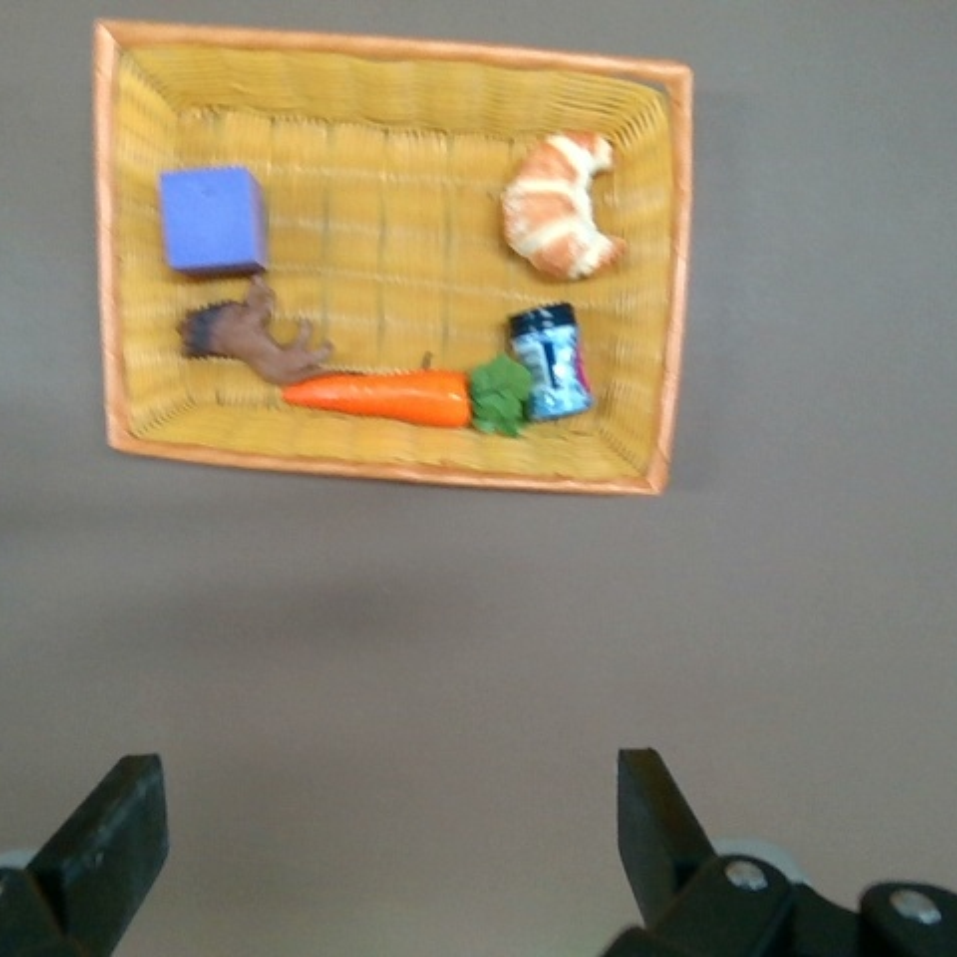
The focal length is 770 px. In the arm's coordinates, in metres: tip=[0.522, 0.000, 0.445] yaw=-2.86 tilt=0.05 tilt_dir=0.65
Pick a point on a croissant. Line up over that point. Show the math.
Croissant: at (549, 228)
Where the gripper would land: (450, 485)
Offset right in the picture ~ 0.071 m
Offset up in the picture ~ 0.182 m
Picture right, in the arm's axes = (cos(yaw), sin(yaw)) = (cos(-2.86), sin(-2.86)) = (-0.961, -0.278)
Picture up, in the arm's axes = (-sin(yaw), cos(yaw)) = (0.278, -0.961)
Move = offset right * picture right + offset up * picture up = 0.071 * (-0.961, -0.278) + 0.182 * (0.278, -0.961) = (-0.018, -0.195) m
Target = tip + move = (0.522, 0.000) + (-0.018, -0.195) = (0.504, -0.195) m
Distance to move = sqrt((-0.018)**2 + (-0.195)**2) = 0.196 m
Lined up before the move (within 0.02 m)? 0.196 >= 0.02, so no
